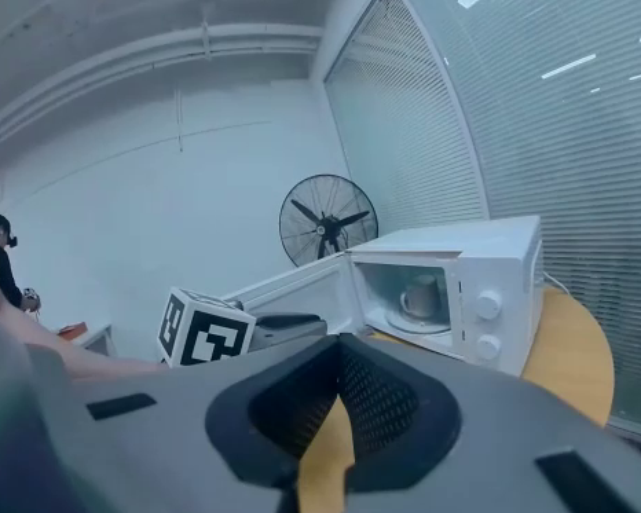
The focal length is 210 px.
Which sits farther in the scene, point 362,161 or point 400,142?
point 362,161

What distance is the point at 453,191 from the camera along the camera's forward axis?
2.777 feet

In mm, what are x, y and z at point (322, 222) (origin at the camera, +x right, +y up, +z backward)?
(13, 246, -1478)

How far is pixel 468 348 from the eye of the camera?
30.7cm

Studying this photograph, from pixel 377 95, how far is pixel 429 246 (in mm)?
1204

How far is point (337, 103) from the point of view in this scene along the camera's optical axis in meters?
1.464

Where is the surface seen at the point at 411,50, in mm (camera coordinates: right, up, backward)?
(447, 1036, -694)

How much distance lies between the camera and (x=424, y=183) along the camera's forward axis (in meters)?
0.993

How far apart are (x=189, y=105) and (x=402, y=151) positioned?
189.2 centimetres

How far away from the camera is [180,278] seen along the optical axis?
1569 millimetres

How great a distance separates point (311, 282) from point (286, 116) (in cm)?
181.9

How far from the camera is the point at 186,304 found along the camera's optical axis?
0.166 meters

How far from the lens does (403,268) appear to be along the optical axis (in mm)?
712

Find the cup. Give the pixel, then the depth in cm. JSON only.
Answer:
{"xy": [422, 296], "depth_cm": 47.6}

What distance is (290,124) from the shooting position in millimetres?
1701

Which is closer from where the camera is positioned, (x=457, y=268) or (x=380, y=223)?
(x=457, y=268)

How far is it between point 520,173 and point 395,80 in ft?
2.763

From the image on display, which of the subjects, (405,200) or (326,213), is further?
(326,213)
